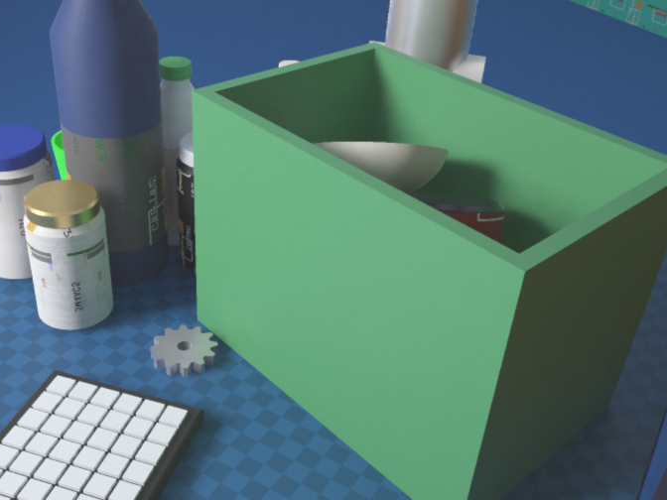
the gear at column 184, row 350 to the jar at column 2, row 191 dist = 0.21 m
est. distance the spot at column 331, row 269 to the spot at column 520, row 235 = 0.19 m
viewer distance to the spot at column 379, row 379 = 0.54 m
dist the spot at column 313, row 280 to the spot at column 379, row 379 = 0.08 m
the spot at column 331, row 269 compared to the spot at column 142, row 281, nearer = The spot at column 331, row 269
